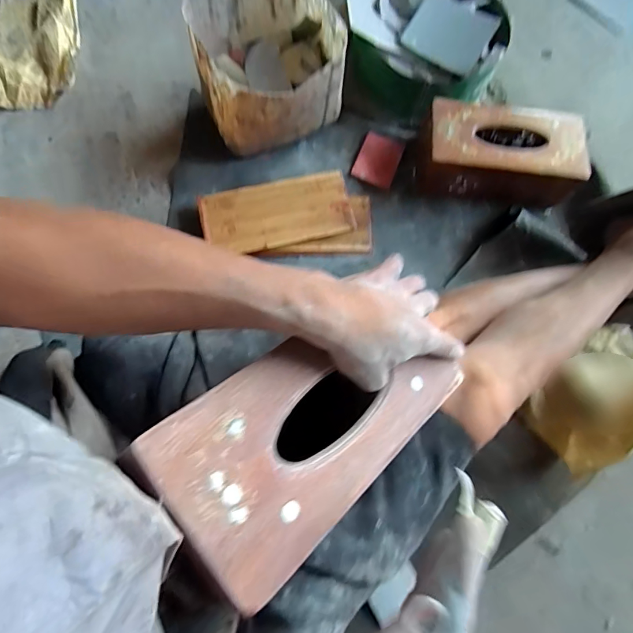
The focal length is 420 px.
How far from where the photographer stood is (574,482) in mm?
627

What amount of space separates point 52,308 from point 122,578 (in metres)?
0.16

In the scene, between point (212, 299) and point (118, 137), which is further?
point (118, 137)

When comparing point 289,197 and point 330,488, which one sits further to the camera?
point 289,197

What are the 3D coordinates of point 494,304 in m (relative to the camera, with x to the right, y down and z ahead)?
(0.233, -0.016, 0.554)

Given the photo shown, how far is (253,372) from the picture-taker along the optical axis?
29.3 cm

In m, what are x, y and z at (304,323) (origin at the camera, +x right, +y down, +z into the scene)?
(-0.008, 0.005, 0.275)

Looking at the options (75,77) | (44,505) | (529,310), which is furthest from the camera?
(75,77)

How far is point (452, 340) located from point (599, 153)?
2.230 feet

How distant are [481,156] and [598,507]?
0.58 metres

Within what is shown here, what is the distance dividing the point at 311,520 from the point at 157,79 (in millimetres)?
846

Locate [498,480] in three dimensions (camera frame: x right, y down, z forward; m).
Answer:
(0.282, 0.254, 0.655)

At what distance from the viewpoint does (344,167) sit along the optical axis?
2.523 feet

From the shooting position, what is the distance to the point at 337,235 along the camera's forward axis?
2.370ft

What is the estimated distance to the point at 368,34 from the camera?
0.72 meters

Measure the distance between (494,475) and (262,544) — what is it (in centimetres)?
51.6

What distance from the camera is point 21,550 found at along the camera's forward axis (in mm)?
155

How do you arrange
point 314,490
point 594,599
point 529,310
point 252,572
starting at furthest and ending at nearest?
1. point 594,599
2. point 529,310
3. point 314,490
4. point 252,572

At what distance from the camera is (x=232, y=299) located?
0.864ft

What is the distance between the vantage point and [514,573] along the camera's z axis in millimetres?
620

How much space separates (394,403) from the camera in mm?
341

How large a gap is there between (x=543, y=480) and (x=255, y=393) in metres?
0.56

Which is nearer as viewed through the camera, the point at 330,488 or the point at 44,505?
the point at 44,505
